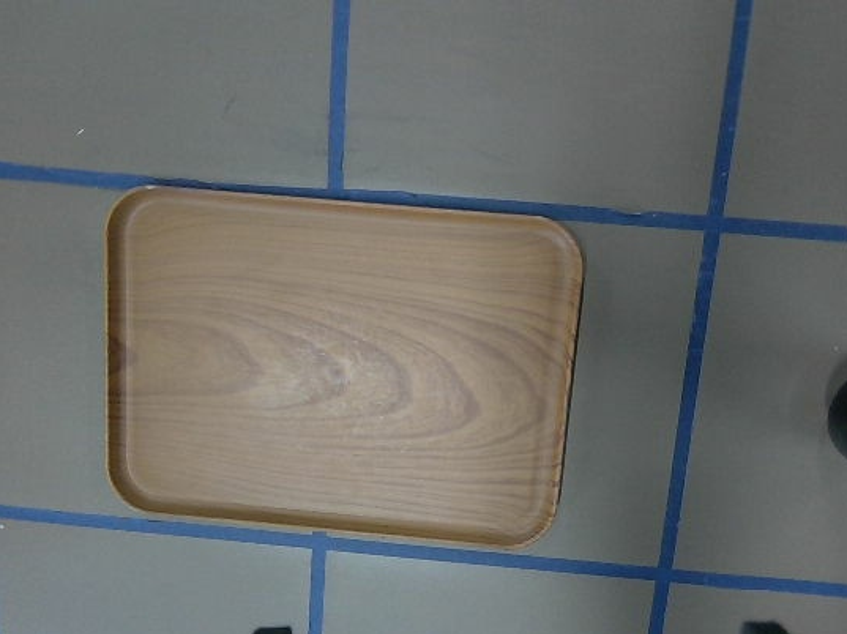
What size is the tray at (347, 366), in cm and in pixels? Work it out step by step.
Actual span ≈ 30.7 cm
Edge pixels: (109, 348), (568, 385)
Apparent span = sqrt((568 - 109)^2 + (385 - 348)^2) = 460 px
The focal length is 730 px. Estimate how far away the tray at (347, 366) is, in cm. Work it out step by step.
Depth = focal length * actual span / apparent span = 730 * 30.7 / 460 = 48.7 cm
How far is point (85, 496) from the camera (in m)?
0.512
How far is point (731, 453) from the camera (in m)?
0.485
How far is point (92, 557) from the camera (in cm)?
52.1
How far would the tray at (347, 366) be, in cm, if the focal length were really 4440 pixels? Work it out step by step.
Depth = focal length * actual span / apparent span = 4440 * 30.7 / 460 = 296.3 cm
